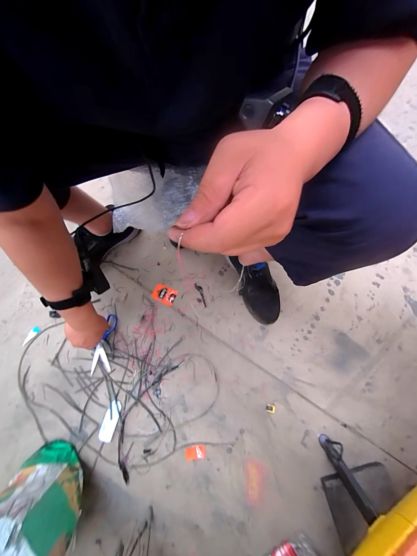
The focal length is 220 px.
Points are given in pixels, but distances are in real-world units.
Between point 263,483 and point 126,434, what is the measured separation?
0.360 metres

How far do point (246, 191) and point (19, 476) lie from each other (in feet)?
2.362

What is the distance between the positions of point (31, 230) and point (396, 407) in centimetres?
89.4

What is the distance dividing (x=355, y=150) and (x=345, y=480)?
0.669m

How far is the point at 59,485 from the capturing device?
1.404ft

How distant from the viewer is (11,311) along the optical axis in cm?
66.1

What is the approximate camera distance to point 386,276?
711 millimetres

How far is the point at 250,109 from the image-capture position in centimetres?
21.3

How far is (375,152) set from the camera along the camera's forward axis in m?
0.233

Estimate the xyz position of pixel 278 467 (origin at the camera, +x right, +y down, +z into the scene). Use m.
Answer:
(0.174, 0.474, 0.558)

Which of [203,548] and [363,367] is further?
[363,367]

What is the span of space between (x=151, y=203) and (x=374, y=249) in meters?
0.465

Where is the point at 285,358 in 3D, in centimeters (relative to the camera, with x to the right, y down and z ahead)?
(22.0, 22.9, 63.5)

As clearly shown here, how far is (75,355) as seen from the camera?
62.9 centimetres

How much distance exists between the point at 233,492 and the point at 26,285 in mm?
808

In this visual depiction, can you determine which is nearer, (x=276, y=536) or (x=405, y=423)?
(x=276, y=536)

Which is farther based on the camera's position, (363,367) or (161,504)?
(363,367)

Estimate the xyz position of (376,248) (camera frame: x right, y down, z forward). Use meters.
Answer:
(0.178, -0.031, 0.236)

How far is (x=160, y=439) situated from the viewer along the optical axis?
0.572 m

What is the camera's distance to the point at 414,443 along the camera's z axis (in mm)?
569

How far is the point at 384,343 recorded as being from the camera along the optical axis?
0.646m
